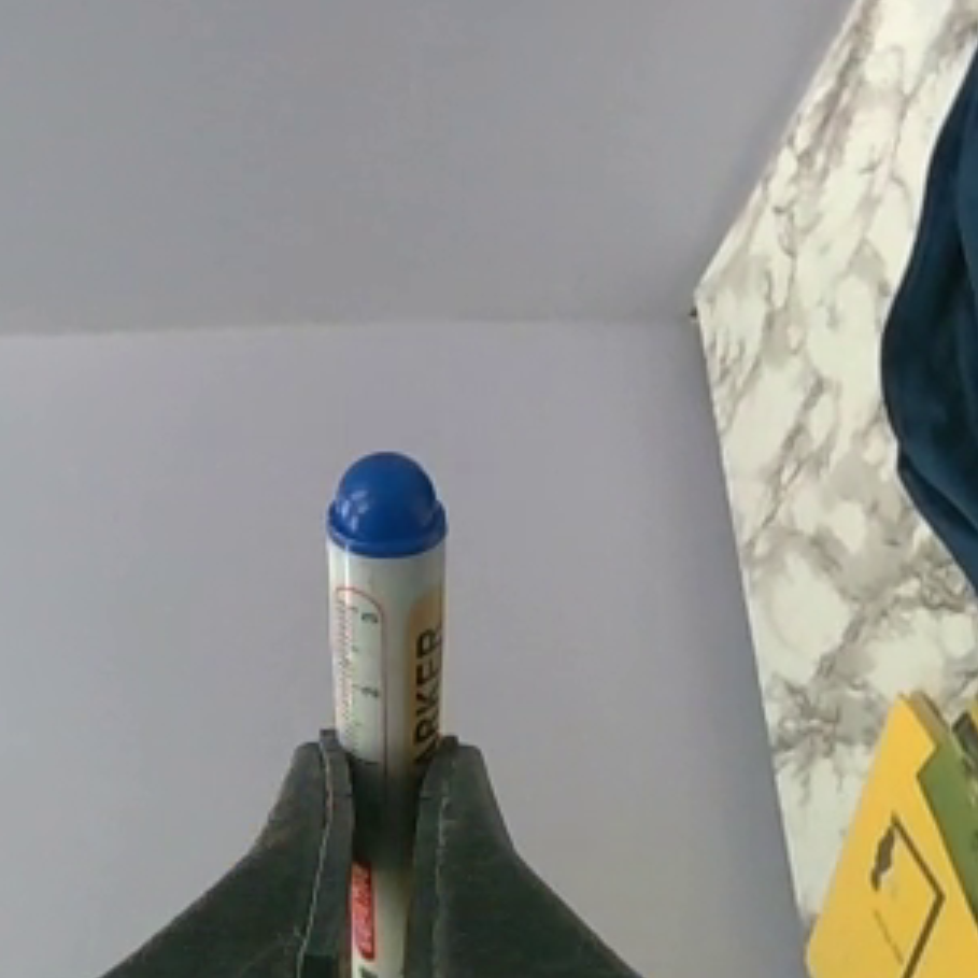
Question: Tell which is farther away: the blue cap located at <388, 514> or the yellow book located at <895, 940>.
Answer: Of the two, the blue cap located at <388, 514> and the yellow book located at <895, 940>, the farther is the yellow book.

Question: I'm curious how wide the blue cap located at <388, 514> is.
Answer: Width-wise, the blue cap located at <388, 514> comes in at 1 centimeter.

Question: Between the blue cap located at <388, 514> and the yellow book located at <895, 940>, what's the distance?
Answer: The vector from the blue cap located at <388, 514> to the yellow book located at <895, 940> has a length of 62 centimeters.

